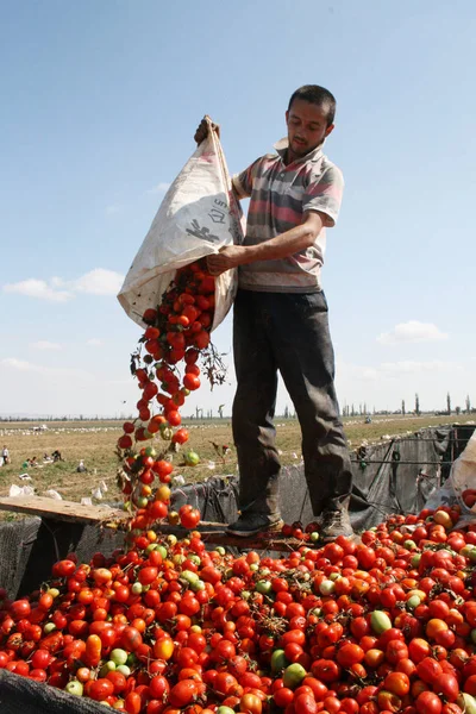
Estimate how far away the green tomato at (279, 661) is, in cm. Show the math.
Edge pixels: (278, 648), (278, 674)
Real size ≈ 11.8 cm
Size in pixels = 674 − 648 = 26 px
Focal length ≈ 570 px
Distance from the camera = focal length × real size / size in pixels = 570 × 11.8 / 26 = 258.7 cm
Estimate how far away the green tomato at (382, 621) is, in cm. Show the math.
Edge pixels: (380, 610), (380, 635)
Real size ≈ 11.3 cm
Size in pixels = 635 − 610 = 25 px
Distance from the camera = focal length × real size / size in pixels = 570 × 11.3 / 25 = 257.6 cm
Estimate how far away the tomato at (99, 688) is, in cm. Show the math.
Edge pixels: (88, 689), (114, 689)
Real size ≈ 10.7 cm
Size in pixels = 114 − 88 = 26 px
Distance from the camera = focal length × real size / size in pixels = 570 × 10.7 / 26 = 234.6 cm
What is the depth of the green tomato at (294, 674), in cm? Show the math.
Edge pixels: (294, 662), (294, 689)
Real size ≈ 11.3 cm
Size in pixels = 689 − 662 = 27 px
Distance from the camera = focal length × real size / size in pixels = 570 × 11.3 / 27 = 238.6 cm
